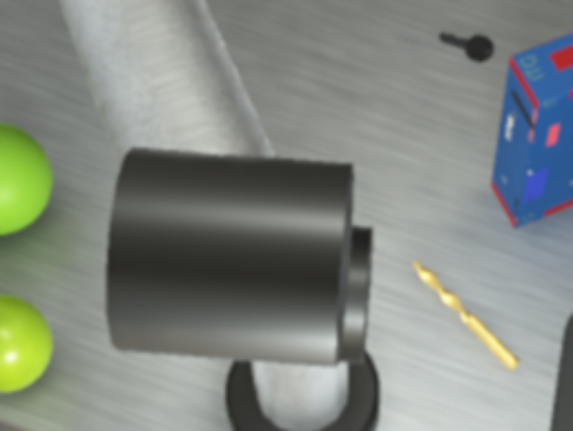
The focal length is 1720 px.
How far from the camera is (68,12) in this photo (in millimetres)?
762

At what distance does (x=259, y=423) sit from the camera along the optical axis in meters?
1.103

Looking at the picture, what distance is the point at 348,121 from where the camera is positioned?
4.065 ft

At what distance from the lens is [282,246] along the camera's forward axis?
0.615m

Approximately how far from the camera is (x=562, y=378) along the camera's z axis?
1134 mm

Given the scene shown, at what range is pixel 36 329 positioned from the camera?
1.123 metres

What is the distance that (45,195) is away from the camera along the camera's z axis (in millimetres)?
1180

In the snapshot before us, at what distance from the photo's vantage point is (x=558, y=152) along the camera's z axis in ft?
3.657

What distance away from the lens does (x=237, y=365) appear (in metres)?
1.121
